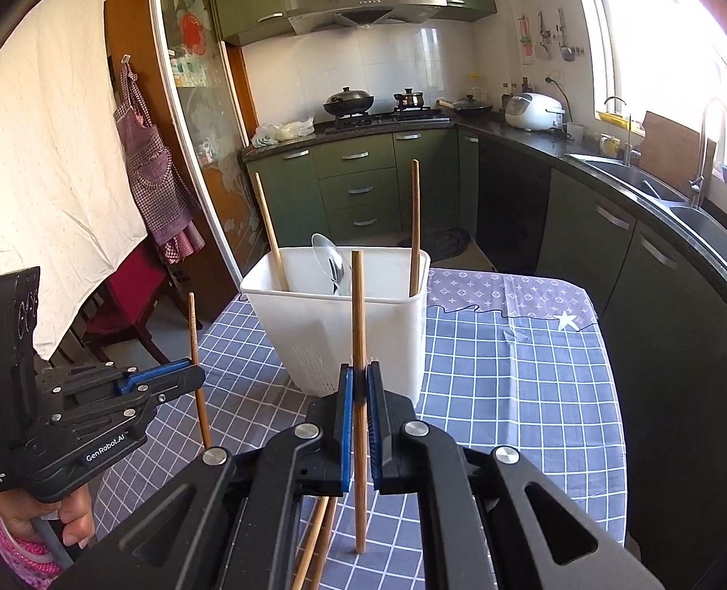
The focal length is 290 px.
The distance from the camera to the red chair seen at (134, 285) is 1033 millimeters.
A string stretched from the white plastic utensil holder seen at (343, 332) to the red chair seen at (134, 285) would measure 1315 millimeters.
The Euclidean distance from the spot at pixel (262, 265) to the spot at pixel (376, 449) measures 209 millimeters.
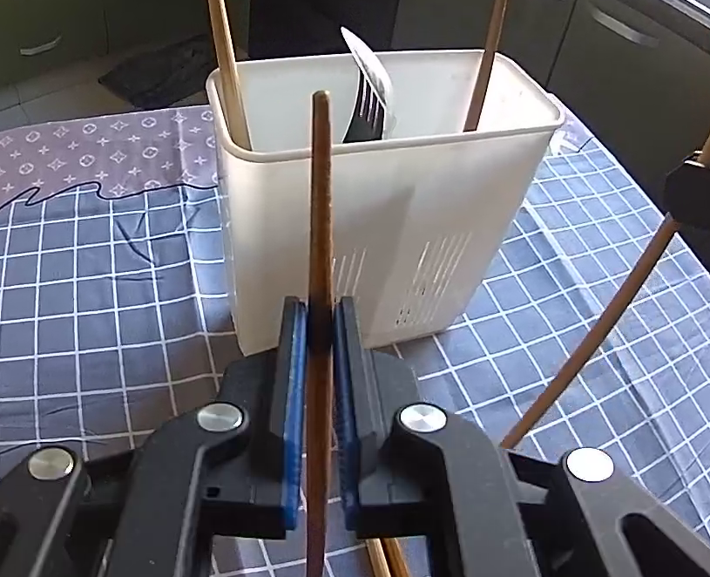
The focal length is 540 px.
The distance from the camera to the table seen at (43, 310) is 293 millimeters.
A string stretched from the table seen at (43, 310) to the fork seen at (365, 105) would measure 231 millimeters.
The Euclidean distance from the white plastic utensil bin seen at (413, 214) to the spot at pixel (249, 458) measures 157 millimeters.
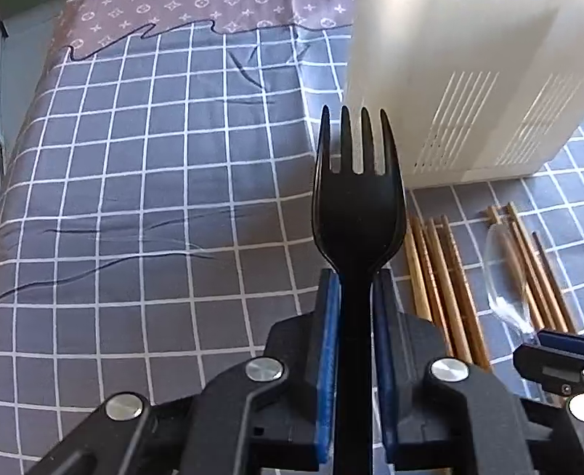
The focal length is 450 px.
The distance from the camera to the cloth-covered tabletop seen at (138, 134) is 272 millimeters.
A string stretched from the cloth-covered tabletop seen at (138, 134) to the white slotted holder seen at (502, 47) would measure 219 millimeters.
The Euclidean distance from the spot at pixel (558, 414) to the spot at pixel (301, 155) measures 219 millimeters.
